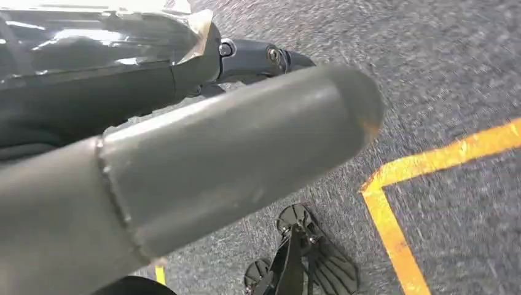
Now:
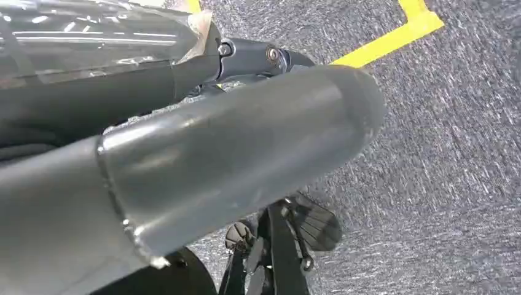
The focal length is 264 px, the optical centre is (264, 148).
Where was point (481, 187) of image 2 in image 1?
out of view
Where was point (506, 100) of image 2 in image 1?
out of view
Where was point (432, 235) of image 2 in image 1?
out of view
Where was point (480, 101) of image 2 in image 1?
out of view
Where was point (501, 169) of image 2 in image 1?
out of view
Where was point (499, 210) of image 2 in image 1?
out of view
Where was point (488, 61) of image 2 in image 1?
out of view
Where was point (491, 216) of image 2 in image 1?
out of view
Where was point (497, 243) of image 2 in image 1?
out of view
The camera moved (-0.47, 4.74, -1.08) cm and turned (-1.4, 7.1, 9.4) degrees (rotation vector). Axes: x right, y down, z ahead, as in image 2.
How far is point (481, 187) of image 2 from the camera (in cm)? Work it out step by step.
Same point in image 1: out of view, so can't triangulate
Depth ≈ 37.4 cm
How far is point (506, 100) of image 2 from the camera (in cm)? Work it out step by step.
Same point in image 1: out of view, so can't triangulate
Depth ≈ 35.6 cm
